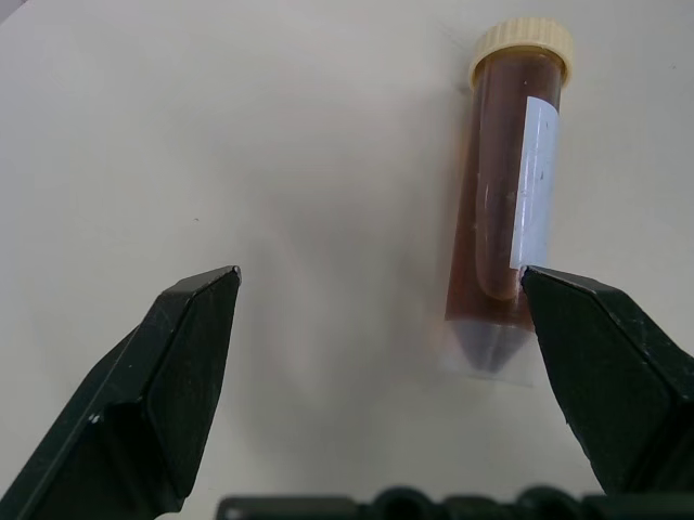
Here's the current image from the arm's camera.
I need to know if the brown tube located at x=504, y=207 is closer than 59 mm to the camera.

No.

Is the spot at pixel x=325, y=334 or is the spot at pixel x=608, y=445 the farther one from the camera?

spot at pixel x=325, y=334

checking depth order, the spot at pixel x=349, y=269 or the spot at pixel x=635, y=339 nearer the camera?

spot at pixel x=635, y=339

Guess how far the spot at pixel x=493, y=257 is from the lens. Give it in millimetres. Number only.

121

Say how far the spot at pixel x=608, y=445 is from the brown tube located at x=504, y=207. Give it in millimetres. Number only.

69

